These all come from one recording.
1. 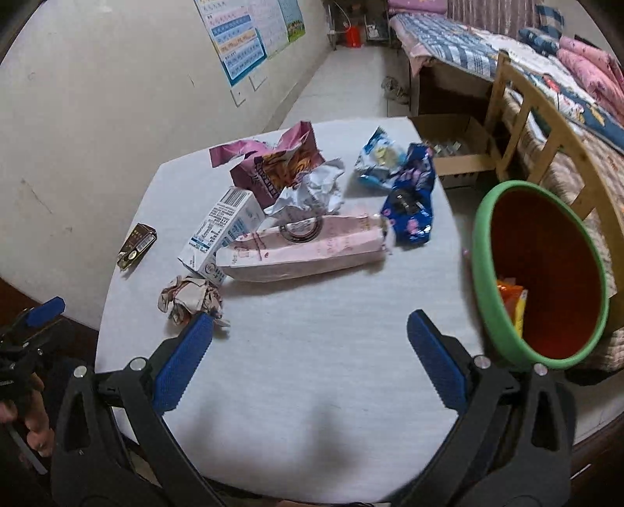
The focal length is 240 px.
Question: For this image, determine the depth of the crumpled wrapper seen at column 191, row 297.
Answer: 0.203 m

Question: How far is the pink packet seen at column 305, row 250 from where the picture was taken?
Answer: 0.234 m

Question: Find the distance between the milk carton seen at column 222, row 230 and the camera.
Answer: 0.246 m

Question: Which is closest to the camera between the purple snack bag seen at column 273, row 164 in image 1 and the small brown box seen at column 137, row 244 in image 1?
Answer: the purple snack bag

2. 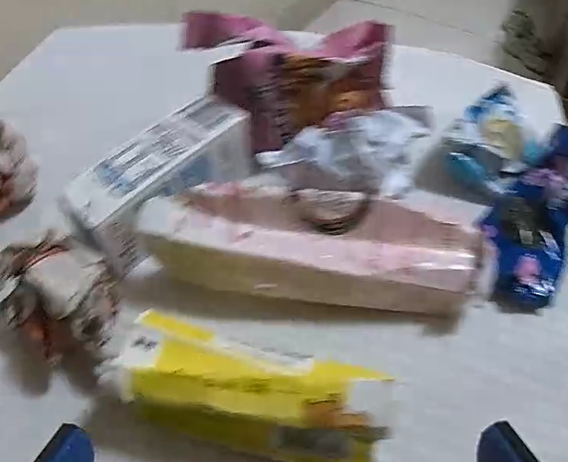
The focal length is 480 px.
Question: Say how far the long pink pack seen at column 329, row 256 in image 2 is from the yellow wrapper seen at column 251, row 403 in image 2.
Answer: 0.090 m

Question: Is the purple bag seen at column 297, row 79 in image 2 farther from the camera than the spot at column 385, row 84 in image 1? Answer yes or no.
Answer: no

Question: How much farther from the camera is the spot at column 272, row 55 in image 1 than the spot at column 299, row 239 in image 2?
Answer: 0.777 m

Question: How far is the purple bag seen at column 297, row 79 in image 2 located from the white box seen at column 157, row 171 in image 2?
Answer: 0.102 m

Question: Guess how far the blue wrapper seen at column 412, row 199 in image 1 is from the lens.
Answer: 0.248 m

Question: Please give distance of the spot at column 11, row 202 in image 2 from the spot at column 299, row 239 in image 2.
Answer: 0.208 m

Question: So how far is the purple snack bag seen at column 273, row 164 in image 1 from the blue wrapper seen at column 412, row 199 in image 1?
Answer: 0.164 m

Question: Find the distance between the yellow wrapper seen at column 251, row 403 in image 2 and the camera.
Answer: 0.162 m

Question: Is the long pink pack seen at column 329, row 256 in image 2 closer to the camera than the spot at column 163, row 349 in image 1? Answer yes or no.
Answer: no

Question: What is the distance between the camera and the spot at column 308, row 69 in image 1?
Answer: 1.489 m

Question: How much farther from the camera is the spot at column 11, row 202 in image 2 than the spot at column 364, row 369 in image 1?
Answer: 0.097 m

